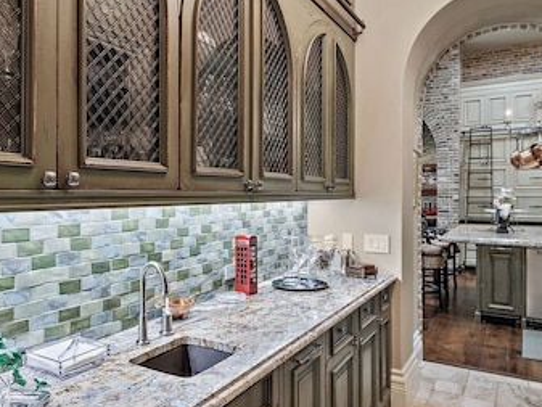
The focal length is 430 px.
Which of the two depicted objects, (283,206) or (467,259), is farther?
(467,259)

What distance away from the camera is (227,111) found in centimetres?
175

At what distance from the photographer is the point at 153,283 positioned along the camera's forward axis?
73.0 inches

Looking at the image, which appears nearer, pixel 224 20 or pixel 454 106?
pixel 224 20

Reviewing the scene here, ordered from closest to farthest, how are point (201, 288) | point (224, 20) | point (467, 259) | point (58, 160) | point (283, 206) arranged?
point (58, 160)
point (224, 20)
point (201, 288)
point (283, 206)
point (467, 259)

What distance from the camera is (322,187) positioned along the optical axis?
2.60m

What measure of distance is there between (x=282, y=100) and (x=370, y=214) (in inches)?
51.5

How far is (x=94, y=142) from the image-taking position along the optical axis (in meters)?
1.14

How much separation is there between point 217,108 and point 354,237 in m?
1.82

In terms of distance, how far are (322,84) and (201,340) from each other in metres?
1.68

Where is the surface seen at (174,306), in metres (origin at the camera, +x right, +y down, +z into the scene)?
(-0.43, 0.45, 1.87)

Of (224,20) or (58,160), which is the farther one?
(224,20)

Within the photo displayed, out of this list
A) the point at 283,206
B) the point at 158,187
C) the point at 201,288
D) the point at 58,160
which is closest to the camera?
the point at 58,160

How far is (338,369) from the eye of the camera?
2141mm

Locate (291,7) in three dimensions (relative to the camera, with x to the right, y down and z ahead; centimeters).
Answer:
(10, -102, 223)

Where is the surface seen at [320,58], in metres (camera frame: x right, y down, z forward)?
(0.29, -0.88, 2.62)

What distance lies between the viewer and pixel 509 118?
838cm

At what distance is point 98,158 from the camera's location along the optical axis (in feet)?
3.79

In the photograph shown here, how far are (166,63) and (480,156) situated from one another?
349 inches

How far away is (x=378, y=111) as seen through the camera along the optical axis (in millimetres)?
3114

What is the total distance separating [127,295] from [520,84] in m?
8.89

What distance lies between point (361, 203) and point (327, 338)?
136 centimetres

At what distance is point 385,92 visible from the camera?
3.10 meters
